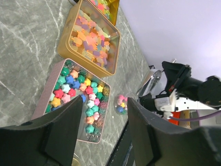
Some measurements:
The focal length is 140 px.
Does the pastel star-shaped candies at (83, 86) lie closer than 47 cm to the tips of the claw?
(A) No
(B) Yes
B
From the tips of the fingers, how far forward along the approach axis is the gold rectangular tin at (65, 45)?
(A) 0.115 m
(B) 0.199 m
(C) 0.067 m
B
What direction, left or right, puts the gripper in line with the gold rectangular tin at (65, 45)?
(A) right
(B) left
B
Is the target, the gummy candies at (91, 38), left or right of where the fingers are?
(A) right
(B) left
B
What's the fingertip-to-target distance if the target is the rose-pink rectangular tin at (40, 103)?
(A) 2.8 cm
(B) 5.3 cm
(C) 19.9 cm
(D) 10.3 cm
C
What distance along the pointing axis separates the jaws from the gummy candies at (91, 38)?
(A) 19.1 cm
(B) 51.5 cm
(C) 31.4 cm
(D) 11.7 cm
C
